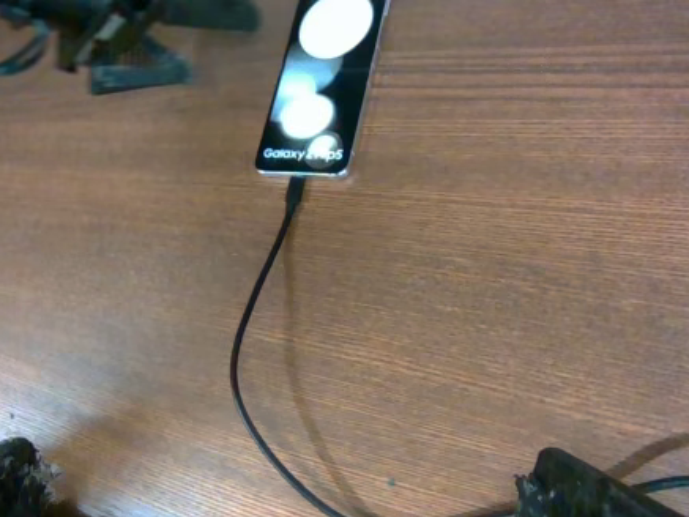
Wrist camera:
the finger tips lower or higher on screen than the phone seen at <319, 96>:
Lower.
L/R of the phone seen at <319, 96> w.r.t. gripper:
Right.
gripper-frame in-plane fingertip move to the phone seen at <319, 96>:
Right 1.9cm, up 4.0cm.
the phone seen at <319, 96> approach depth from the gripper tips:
31.3cm.
